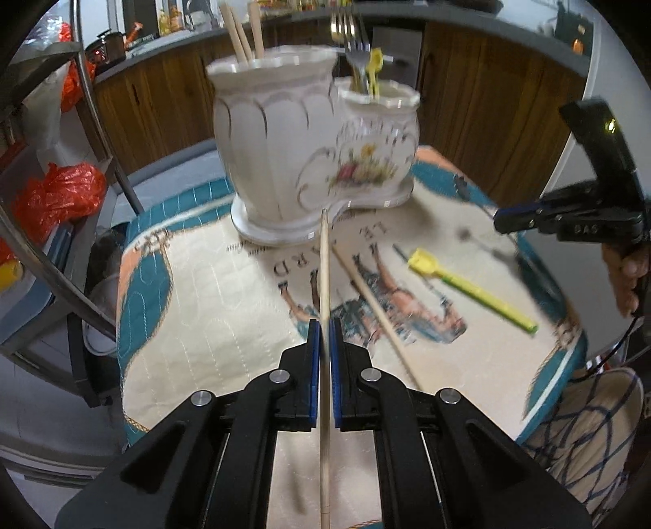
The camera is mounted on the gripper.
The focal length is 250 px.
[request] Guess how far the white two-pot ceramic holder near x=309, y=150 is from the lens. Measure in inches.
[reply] 5.5 in
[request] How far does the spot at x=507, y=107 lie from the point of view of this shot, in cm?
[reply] 33.0 cm
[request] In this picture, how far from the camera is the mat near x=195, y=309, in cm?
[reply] 17.9 cm
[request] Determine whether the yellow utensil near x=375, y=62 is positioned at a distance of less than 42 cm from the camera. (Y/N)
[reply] Y
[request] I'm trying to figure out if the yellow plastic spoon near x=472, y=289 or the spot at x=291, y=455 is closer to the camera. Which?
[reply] the spot at x=291, y=455
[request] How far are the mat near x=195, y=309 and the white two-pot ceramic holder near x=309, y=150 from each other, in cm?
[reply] 14.4 cm
